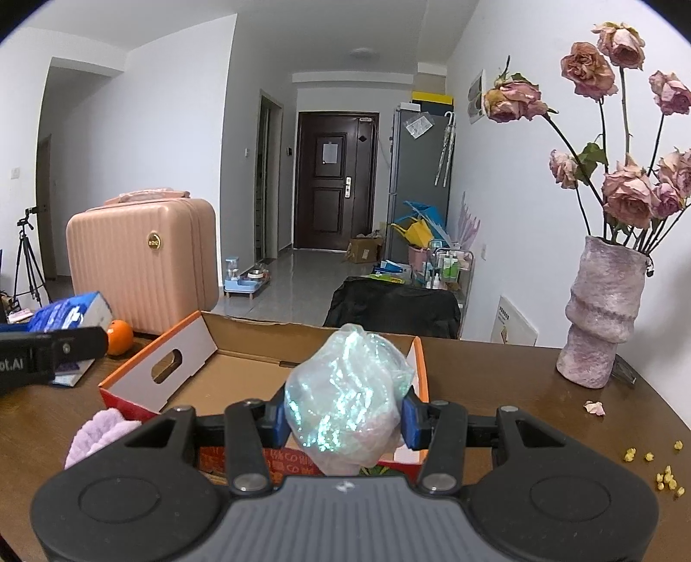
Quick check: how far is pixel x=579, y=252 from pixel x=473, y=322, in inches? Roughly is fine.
~42 in
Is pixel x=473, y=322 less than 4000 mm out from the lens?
yes
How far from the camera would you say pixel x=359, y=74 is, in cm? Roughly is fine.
~349 cm
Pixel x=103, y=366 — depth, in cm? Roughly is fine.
~40 cm
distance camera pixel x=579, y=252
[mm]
~769 mm
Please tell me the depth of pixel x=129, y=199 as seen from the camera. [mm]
~485 mm
